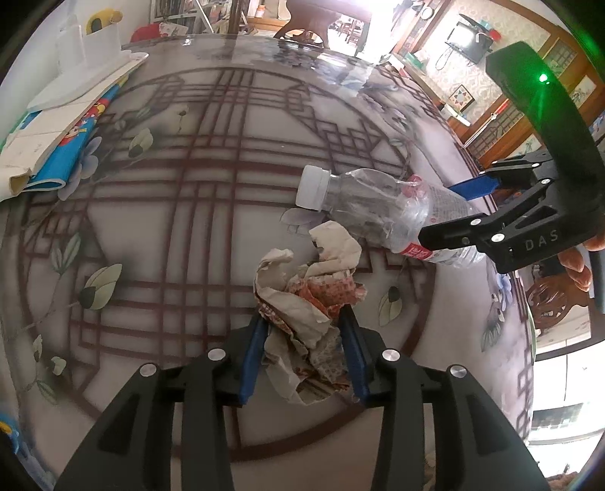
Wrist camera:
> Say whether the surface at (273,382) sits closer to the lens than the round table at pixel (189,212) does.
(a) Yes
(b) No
a
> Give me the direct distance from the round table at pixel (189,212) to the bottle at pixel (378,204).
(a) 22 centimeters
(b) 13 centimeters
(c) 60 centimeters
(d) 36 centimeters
b
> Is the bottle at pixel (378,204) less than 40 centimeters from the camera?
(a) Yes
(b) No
a
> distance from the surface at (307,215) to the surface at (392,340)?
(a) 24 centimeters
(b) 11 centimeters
b
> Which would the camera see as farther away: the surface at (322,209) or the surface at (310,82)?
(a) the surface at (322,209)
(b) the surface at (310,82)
b
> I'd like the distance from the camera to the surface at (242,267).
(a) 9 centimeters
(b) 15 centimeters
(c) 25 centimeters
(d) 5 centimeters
b
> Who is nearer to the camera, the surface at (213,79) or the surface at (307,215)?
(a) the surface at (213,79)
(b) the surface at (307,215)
b
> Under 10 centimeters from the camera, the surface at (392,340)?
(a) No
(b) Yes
a
